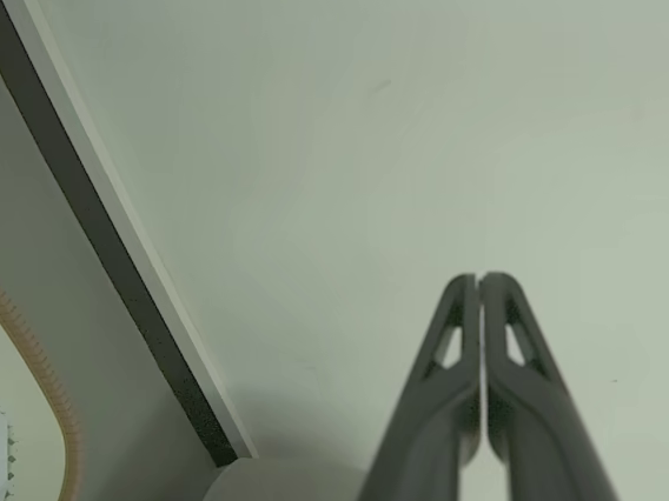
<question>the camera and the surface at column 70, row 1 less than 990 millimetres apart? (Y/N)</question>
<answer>Y</answer>
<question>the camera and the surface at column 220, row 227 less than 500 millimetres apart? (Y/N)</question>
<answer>N</answer>
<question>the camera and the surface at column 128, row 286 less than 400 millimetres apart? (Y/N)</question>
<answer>N</answer>
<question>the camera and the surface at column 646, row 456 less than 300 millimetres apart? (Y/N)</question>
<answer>N</answer>
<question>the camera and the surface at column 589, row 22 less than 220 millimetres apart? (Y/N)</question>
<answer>N</answer>
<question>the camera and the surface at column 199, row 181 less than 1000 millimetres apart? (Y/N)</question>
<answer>Y</answer>
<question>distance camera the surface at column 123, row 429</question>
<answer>779 millimetres</answer>
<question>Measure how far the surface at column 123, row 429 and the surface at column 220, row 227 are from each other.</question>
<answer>293 millimetres</answer>
